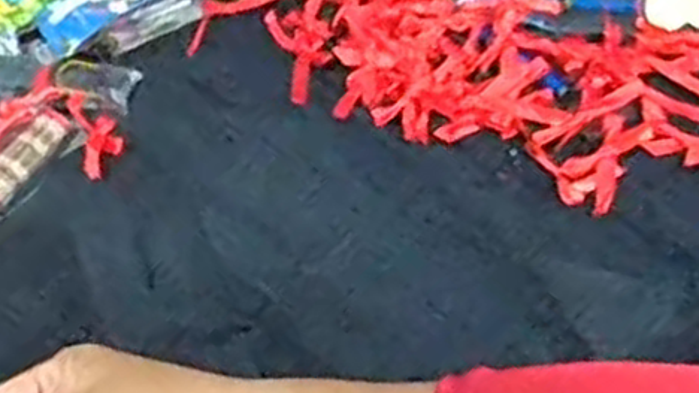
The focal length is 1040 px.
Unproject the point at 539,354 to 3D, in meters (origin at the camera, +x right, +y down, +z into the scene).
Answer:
(0.091, 0.076, 0.494)

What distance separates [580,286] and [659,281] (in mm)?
40

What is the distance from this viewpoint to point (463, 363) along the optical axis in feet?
1.610

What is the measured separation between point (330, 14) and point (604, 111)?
0.606 ft

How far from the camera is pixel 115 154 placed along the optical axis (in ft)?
1.969

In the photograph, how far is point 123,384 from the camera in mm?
443

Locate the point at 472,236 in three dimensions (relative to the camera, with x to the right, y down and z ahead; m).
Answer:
(0.065, 0.021, 0.539)

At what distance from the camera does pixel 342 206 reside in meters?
0.552

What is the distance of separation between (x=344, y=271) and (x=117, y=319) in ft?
0.385

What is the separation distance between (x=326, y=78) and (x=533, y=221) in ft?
0.520

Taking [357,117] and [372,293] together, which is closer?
[372,293]

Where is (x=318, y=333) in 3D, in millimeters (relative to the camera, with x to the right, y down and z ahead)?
(-15, 67, 511)

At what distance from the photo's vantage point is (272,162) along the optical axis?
1.925 feet

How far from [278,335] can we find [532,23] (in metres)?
0.255

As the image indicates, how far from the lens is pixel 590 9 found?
63.4 cm

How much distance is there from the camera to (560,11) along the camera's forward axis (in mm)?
634

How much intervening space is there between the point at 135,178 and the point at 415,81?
0.171 metres

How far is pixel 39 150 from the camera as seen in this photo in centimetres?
60.1

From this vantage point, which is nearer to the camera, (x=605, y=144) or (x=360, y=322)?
(x=360, y=322)

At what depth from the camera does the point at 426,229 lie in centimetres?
54.0
